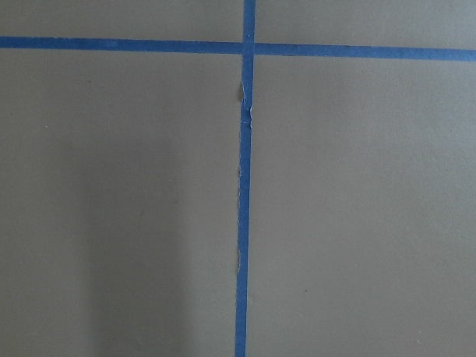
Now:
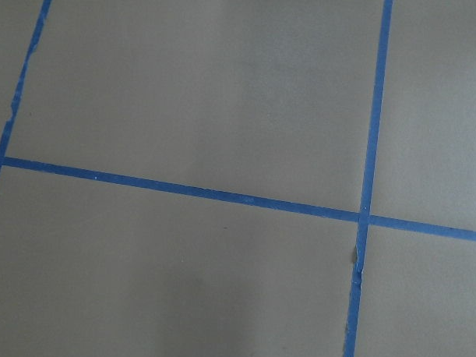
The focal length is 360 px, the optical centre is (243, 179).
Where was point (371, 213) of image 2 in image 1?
[255, 40]
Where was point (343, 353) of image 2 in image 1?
[238, 197]
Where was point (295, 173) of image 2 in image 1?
[162, 3]
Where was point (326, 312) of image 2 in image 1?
[215, 159]
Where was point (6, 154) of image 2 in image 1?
out of view
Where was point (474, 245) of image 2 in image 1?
[372, 62]
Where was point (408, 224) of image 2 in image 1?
[299, 48]
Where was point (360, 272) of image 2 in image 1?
[248, 110]
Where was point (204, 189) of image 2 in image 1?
[55, 38]
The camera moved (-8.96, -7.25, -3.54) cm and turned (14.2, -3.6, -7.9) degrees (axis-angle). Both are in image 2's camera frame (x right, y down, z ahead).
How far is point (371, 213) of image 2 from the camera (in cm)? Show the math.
In image 1: (255, 40)
Lens distortion: small
With the camera's turn undone = (255, 40) rotated by (-14.2, 3.6, 7.9) degrees = (288, 139)
Disparity in x = 288 − 371 = -83 px
Pixels from centre = 288 − 243 = 45 px
Depth = (focal length × move right − pixels from centre × move ahead) ÷ disparity = (360 × (-8.96) − 45 × (-3.54)) ÷ (-83) = (-3225.6 − (-159.3)) ÷ (-83) = -3066.3 ÷ (-83) = 36.9 cm
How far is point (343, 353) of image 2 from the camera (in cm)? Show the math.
In image 1: (238, 197)
Lens distortion: small
With the camera's turn undone = (238, 197) rotated by (-14.2, 3.6, 7.9) degrees = (252, 290)
Disparity in x = 252 − 343 = -91 px
Pixels from centre = 252 − 243 = 9 px
Depth = (focal length × move right − pixels from centre × move ahead) ÷ disparity = (360 × (-8.96) − 9 × (-3.54)) ÷ (-91) = (-3225.6 − (-31.86)) ÷ (-91) = -3193.74 ÷ (-91) = 35.1 cm
